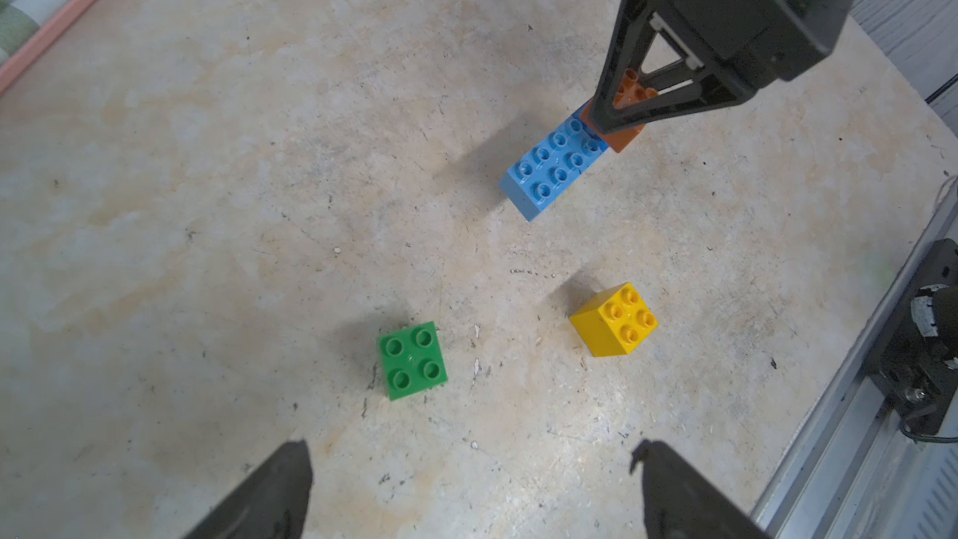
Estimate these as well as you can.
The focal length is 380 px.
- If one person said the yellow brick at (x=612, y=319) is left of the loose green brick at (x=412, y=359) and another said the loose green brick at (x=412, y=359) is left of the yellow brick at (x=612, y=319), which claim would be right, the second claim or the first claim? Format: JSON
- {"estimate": "the second claim"}
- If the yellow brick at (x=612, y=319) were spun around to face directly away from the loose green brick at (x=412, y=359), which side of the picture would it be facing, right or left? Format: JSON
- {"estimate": "right"}
